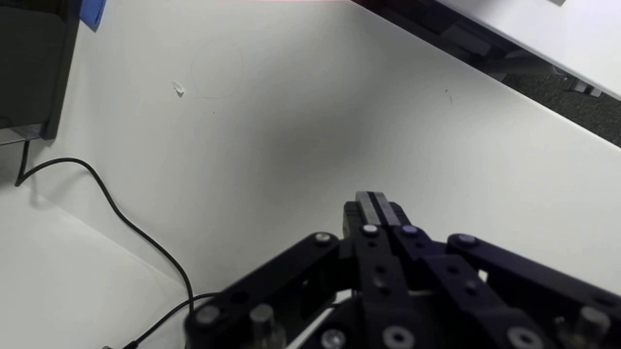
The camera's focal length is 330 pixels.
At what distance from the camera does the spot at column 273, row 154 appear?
52.1 centimetres
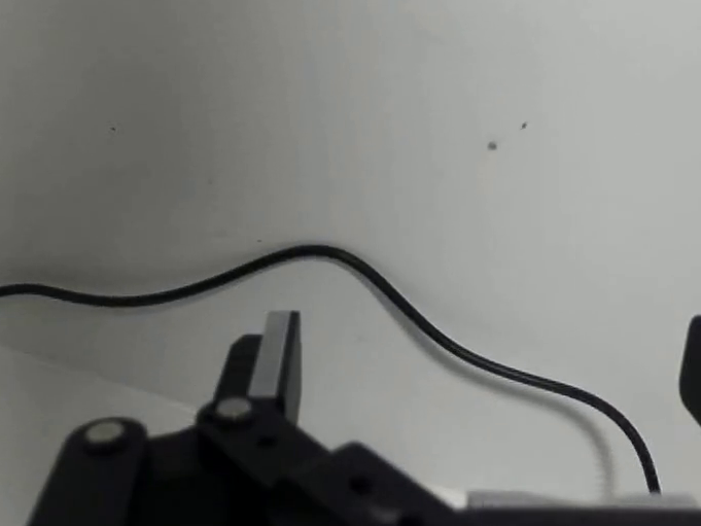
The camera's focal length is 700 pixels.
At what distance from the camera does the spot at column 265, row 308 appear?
44.3 centimetres
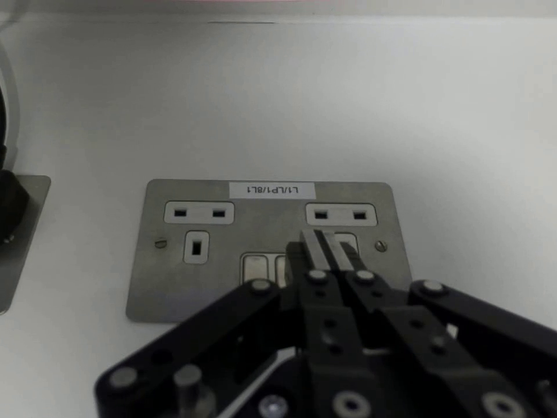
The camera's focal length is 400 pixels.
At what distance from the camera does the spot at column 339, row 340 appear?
9.1 centimetres
